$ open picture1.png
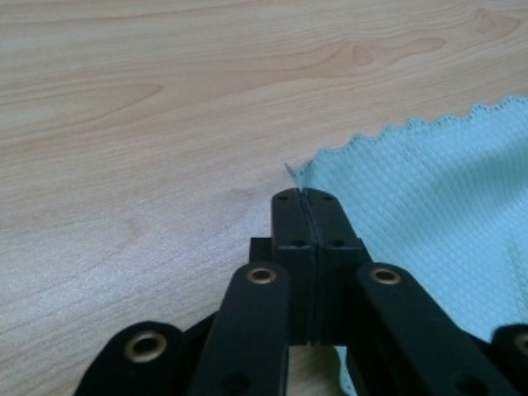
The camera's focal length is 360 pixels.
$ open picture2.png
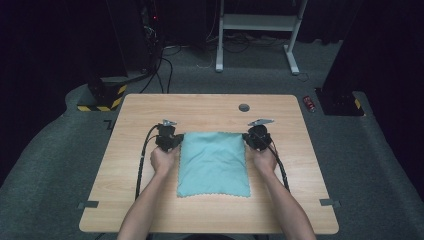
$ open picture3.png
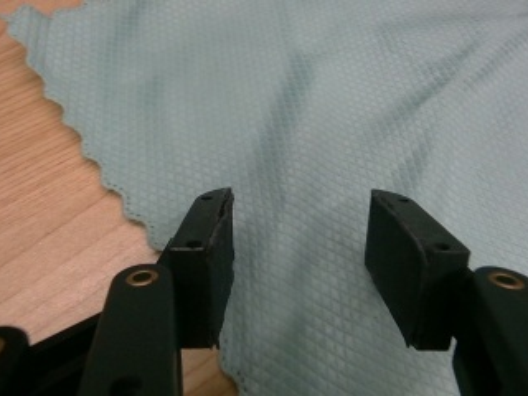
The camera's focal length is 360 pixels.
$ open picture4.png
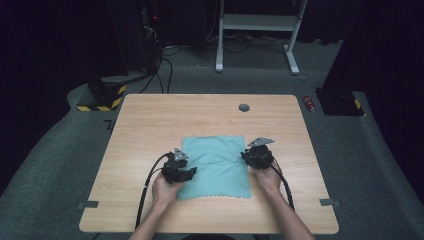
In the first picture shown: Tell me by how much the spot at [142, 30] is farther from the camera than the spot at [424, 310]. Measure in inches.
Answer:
With the spot at [424, 310] set to zero depth, the spot at [142, 30] sits at 4 in.
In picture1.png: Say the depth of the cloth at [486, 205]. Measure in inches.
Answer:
The photo places the cloth at [486, 205] at a depth of 6 in.
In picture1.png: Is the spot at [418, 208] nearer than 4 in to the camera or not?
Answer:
no
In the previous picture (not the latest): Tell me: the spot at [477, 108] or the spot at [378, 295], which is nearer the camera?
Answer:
Checking the spot at [477, 108] against the spot at [378, 295], the one with less depth is the spot at [378, 295].
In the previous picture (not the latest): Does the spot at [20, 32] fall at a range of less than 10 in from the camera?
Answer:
yes
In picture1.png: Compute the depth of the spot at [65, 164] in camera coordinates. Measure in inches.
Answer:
From the lens, the spot at [65, 164] is about 5 in away.
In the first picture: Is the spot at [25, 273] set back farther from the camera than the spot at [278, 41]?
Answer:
no
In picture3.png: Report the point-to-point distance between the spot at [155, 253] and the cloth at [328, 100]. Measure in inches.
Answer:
The spot at [155, 253] and the cloth at [328, 100] are 3 in apart.
